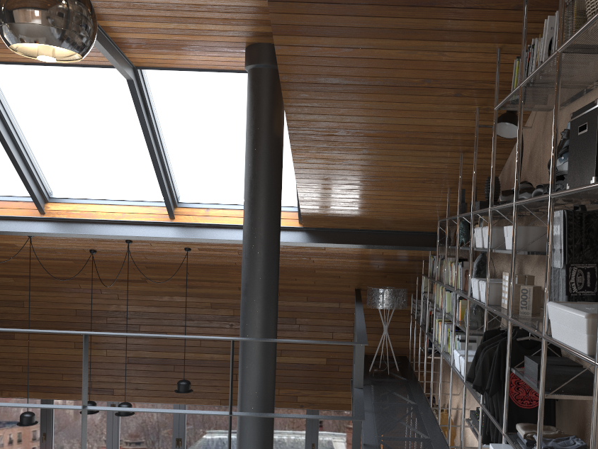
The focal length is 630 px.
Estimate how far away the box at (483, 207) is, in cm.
463.2
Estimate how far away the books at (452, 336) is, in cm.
547.5
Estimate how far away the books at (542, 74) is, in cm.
328.5
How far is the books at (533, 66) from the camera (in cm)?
317.1
